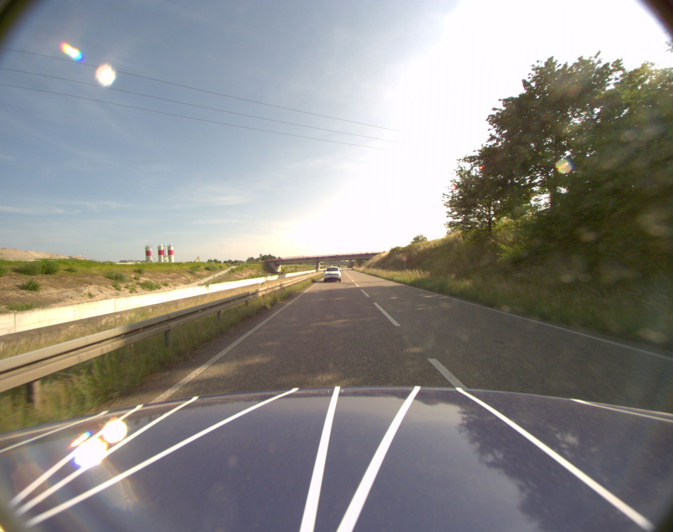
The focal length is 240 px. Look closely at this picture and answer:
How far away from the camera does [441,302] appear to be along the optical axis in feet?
33.5

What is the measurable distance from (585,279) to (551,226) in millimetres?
3553

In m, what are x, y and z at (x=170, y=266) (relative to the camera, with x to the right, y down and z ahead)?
(-54.55, -0.58, 77.02)

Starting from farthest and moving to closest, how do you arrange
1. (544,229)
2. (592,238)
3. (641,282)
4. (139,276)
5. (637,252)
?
1. (139,276)
2. (544,229)
3. (592,238)
4. (637,252)
5. (641,282)

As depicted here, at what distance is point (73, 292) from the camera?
123 ft

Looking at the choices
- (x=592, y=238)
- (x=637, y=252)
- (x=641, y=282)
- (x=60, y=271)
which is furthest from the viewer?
(x=60, y=271)

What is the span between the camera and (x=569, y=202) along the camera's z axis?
1024 cm

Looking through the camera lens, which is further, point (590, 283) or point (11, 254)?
point (11, 254)

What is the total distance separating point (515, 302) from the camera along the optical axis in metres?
8.00

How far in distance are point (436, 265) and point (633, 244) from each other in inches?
623

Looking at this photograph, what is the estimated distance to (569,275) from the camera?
966 centimetres

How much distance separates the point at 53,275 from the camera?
39.5 meters

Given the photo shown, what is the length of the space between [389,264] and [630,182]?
38543 millimetres

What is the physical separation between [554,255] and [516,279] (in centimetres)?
200

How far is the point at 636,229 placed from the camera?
31.4ft

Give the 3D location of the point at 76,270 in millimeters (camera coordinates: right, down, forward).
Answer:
(-49179, 381, 44547)

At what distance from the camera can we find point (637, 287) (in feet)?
23.6

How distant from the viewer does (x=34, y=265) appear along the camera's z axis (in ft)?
124

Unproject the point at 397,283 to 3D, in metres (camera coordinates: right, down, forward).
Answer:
(5.11, 1.29, 20.21)

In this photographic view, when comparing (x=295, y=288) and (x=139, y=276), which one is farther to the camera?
(x=139, y=276)

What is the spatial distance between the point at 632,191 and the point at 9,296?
57601 millimetres

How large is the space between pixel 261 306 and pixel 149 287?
5988 centimetres
